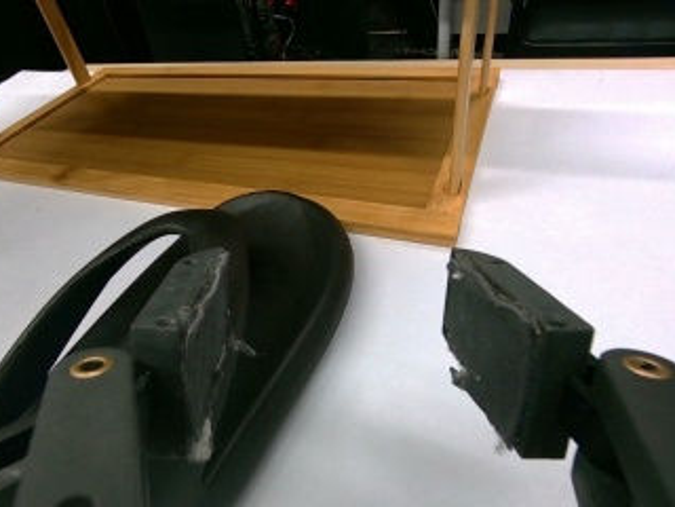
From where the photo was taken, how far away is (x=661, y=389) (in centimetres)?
6.5

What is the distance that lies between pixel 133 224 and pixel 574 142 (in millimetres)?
312

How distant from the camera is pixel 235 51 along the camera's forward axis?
1491mm

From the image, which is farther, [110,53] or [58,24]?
[110,53]

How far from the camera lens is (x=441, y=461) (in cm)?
18.0

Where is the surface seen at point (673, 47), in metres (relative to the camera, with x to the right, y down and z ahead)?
(0.679, -0.418, 0.990)

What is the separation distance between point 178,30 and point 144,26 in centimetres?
11.1

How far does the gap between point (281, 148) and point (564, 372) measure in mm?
311

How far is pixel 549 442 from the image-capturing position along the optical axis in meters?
0.079

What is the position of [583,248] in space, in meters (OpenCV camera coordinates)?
(0.129, -0.003, 0.254)

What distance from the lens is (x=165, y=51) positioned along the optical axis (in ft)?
4.849

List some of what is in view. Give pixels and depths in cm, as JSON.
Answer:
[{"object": "bottom shelf", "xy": [273, 132], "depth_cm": 38.1}]

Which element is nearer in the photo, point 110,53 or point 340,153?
point 340,153

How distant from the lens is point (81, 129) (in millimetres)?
431

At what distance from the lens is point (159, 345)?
2.72 inches

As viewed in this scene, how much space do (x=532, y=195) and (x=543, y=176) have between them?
0.87 inches

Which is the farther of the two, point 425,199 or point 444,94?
point 444,94

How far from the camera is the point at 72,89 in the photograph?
1.670 ft
